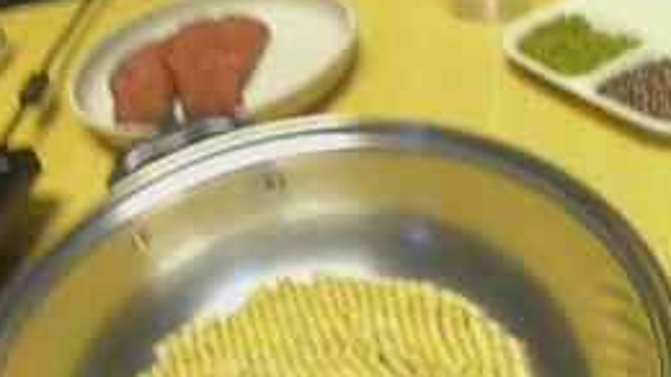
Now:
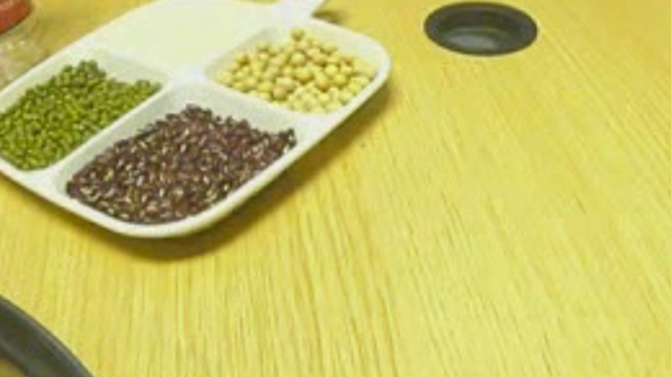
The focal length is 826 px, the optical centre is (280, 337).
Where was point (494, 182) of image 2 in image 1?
out of view
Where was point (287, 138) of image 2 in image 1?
out of view
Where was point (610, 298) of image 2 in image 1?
out of view
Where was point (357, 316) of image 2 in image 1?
out of view
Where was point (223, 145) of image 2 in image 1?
out of view
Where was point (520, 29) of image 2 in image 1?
out of view
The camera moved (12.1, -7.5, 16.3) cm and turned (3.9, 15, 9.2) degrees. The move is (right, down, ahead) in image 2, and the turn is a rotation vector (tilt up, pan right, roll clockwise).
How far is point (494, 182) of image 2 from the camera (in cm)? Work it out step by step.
Match in image 1: out of view, so can't triangulate
Estimated depth ≈ 29.7 cm
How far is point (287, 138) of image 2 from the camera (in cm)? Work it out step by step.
Match in image 1: out of view, so can't triangulate
Estimated depth ≈ 31.1 cm
